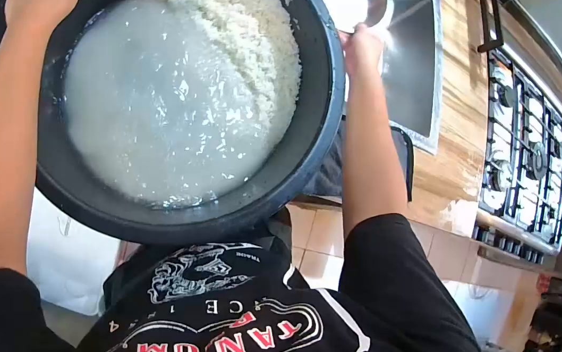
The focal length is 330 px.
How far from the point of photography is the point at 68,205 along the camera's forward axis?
260 millimetres

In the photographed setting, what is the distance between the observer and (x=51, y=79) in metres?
0.34

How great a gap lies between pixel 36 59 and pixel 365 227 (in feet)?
1.34

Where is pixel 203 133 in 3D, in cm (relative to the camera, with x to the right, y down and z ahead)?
(-10.1, -5.6, 42.0)

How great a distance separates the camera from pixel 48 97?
335mm

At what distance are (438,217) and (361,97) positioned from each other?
1.138 ft

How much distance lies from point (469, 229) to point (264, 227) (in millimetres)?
475

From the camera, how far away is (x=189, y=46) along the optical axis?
1.372 ft

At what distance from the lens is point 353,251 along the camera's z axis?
0.39m

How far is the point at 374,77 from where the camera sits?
0.47 metres

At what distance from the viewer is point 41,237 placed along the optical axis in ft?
2.71

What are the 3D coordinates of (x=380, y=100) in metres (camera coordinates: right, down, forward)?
(0.151, -0.109, 0.463)

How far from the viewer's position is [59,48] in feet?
1.12

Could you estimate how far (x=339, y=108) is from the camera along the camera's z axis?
13.51 inches

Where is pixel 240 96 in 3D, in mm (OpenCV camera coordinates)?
(-53, -109, 438)

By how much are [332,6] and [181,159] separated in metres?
0.57

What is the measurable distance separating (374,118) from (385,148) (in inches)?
1.86
